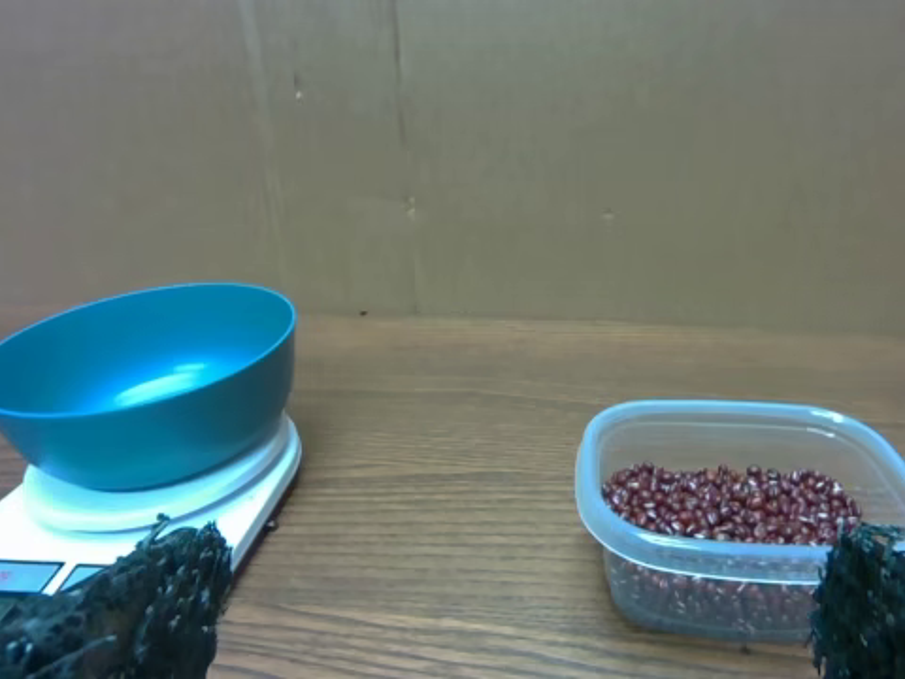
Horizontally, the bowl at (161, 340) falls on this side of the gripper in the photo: left
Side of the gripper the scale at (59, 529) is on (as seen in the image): left
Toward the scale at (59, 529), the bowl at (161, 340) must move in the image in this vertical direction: down.
